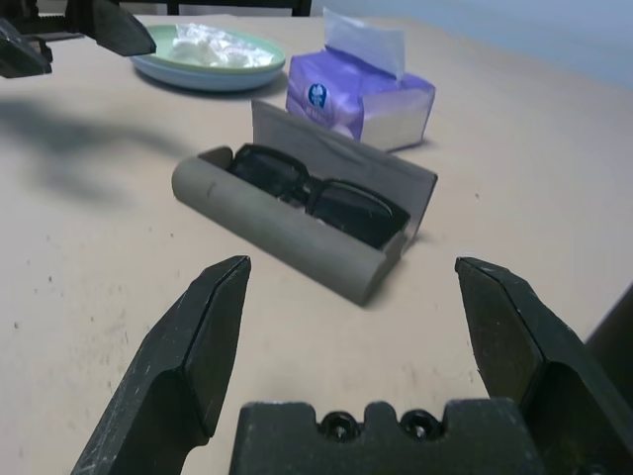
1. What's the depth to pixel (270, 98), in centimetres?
It's about 45 centimetres away.
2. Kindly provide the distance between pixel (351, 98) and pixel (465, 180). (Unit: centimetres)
approx 13 centimetres
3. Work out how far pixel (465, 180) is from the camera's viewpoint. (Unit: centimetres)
37 centimetres, roughly.
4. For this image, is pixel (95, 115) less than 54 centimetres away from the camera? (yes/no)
yes
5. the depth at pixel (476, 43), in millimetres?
Looks like 1064 millimetres.
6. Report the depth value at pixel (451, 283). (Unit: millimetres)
Roughly 247 millimetres.
